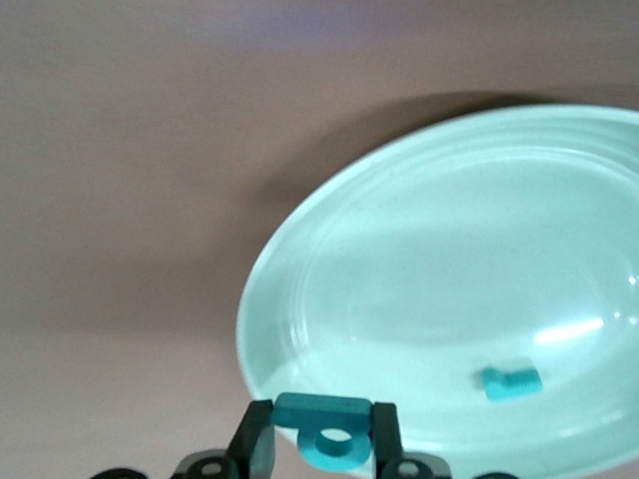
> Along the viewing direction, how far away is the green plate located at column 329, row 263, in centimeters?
Roughly 18.5 cm from the viewpoint.
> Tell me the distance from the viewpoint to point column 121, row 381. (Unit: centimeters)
It's about 24.3 cm away.
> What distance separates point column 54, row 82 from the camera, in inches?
Its depth is about 6.2 in.
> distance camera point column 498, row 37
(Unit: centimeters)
Depth: 14.0 cm.
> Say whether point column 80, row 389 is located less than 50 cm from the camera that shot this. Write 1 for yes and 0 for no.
1
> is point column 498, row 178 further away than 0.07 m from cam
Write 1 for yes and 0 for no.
1
